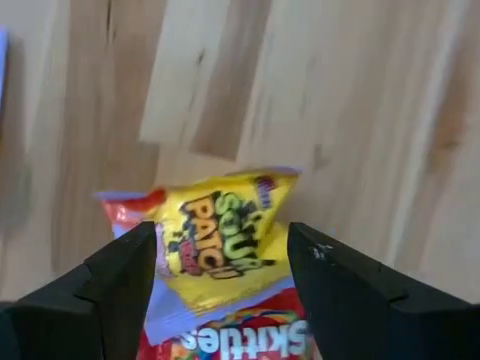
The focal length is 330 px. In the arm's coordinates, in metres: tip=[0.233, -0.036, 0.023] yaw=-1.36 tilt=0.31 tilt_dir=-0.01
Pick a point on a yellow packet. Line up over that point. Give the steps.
Yellow packet: at (219, 235)
Going straight down, the gripper lands at: (221, 232)
Gap right in the image ≈ 0.000 m
Gap up in the image ≈ -0.001 m
Image right, in the arm's axes = (cos(yaw), sin(yaw)) = (cos(-1.36), sin(-1.36)) = (0.209, -0.978)
Image up, in the arm's axes = (-sin(yaw), cos(yaw)) = (0.978, 0.209)
Move = gap right × image right + gap up × image up = 0.000 × (0.209, -0.978) + (-0.001) × (0.978, 0.209) = (-0.001, 0.000) m
New position = tip + move = (0.233, -0.036) + (-0.001, 0.000) = (0.232, -0.036) m
Distance to move = √((-0.001)² + 0.000²) = 0.001 m
Already lined up (within 0.02 m)? 0.001 < 0.02, so yes
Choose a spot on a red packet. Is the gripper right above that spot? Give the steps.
Red packet: at (249, 335)
Going straight down, the gripper lands at: (221, 232)
Gap right in the image ≈ 0.014 m
Gap up in the image ≈ -0.046 m
Image right, in the arm's axes = (cos(yaw), sin(yaw)) = (cos(-1.36), sin(-1.36)) = (0.209, -0.978)
Image up, in the arm's axes = (-sin(yaw), cos(yaw)) = (0.978, 0.209)
Move = gap right × image right + gap up × image up = 0.014 × (0.209, -0.978) + (-0.046) × (0.978, 0.209) = (-0.042, -0.023) m
New position = tip + move = (0.233, -0.036) + (-0.042, -0.023) = (0.191, -0.059) m
Distance to move = √((-0.042)² + (-0.023)²) = 0.048 m
Lined up (within 0.02 m)? 0.048 ≥ 0.02, so no
